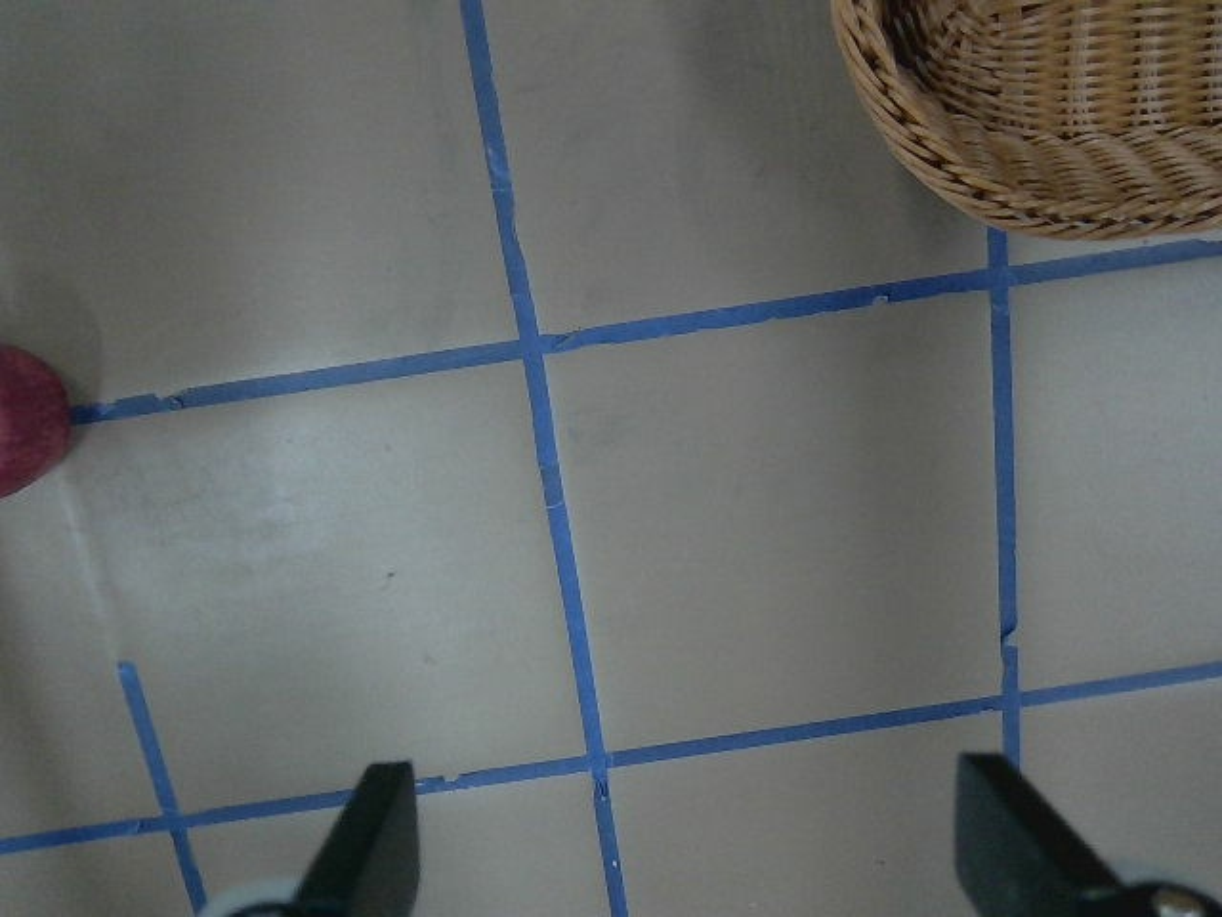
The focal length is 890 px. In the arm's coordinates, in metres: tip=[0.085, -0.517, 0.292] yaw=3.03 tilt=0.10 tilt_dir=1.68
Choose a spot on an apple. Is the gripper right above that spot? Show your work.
Apple: at (31, 390)
Spot straight below the gripper: (625, 449)
Gap right in the picture ≈ -0.277 m
Gap up in the picture ≈ 0.043 m
Picture right, in the arm's axes = (cos(yaw), sin(yaw)) = (cos(3.03), sin(3.03)) = (-0.994, 0.111)
Picture up, in the arm's axes = (-sin(yaw), cos(yaw)) = (-0.111, -0.994)
Move = gap right × picture right + gap up × picture up = -0.277 × (-0.994, 0.111) + 0.043 × (-0.111, -0.994) = (0.271, -0.073) m
Goal = tip + move = (0.085, -0.517) + (0.271, -0.073) = (0.356, -0.590) m
Length of the move = √(0.271² + (-0.073)²) = 0.281 m
Lined up (within 0.02 m)? 0.281 ≥ 0.02, so no
